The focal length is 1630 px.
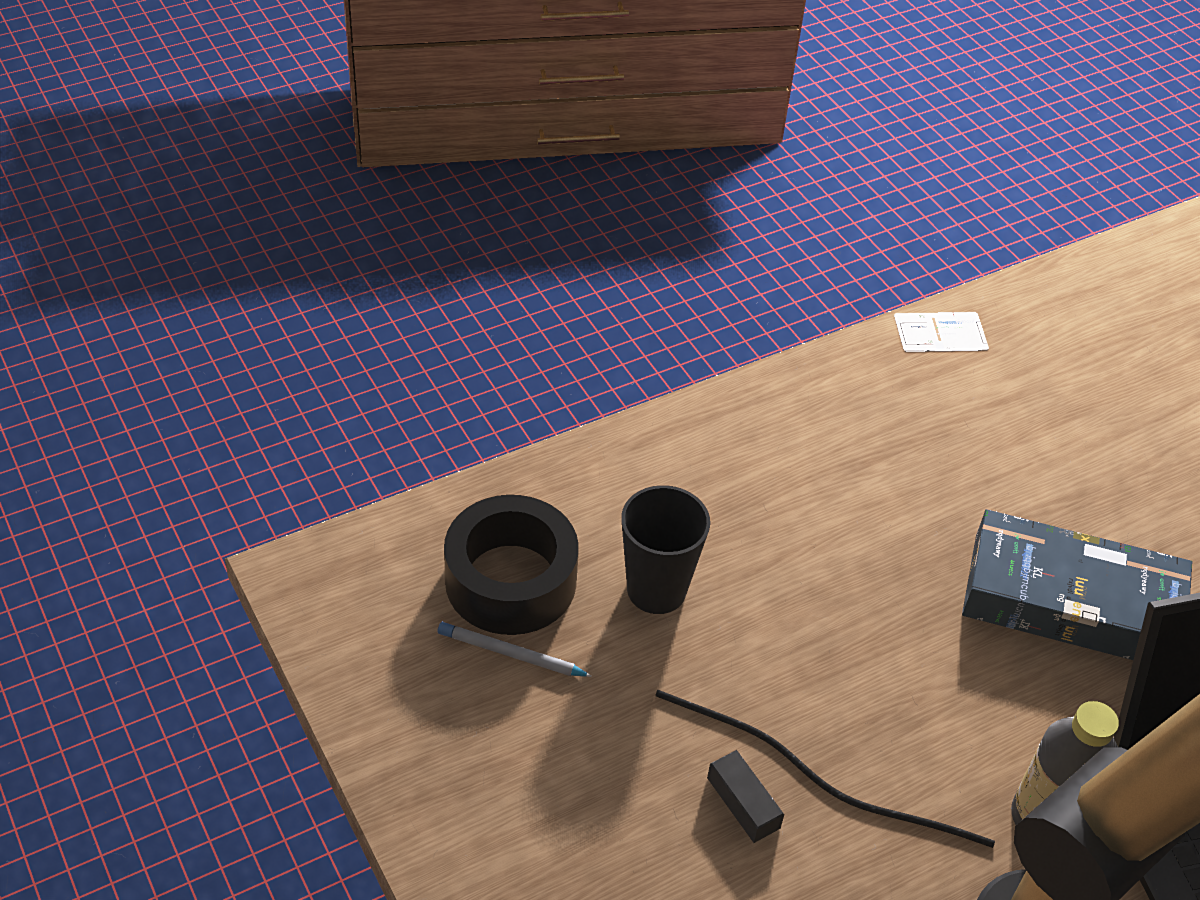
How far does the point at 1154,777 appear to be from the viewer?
956 millimetres

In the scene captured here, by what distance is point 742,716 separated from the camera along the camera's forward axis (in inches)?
52.20

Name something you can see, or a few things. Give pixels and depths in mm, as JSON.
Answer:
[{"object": "card", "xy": [941, 332], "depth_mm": 1633}]

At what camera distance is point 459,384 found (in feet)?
8.57

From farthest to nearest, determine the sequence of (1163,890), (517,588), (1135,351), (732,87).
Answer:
(732,87), (1135,351), (517,588), (1163,890)

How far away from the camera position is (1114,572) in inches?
54.87

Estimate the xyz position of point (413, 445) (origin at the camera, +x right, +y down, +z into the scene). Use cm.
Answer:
(-28.8, -0.7, 252.1)

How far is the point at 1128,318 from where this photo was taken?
1.66 meters

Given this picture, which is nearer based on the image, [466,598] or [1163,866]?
[1163,866]

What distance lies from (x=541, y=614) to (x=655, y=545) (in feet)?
0.39

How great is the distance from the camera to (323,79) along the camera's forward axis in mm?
3120

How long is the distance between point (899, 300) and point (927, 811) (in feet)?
5.35

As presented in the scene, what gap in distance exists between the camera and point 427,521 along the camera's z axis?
4.731 ft

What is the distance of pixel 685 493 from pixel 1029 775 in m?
0.35

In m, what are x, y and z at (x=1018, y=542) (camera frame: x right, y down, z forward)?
(0.361, 0.080, 1.410)

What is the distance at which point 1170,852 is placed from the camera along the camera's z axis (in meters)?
1.25

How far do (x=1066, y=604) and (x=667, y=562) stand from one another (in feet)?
1.12

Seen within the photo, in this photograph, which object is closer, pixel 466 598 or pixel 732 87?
pixel 466 598
